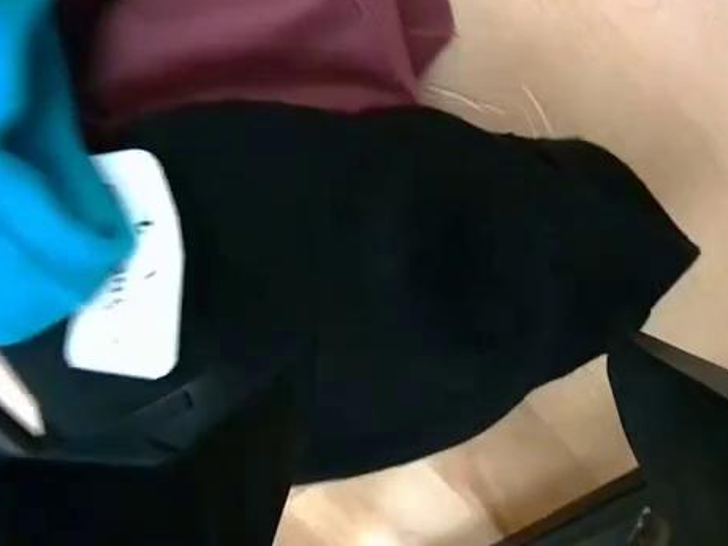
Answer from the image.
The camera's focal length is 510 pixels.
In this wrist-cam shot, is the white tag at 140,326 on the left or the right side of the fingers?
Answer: left
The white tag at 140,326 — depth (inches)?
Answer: 4.8
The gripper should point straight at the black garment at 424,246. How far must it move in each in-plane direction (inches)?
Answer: left: 0.4 and up: 0.5
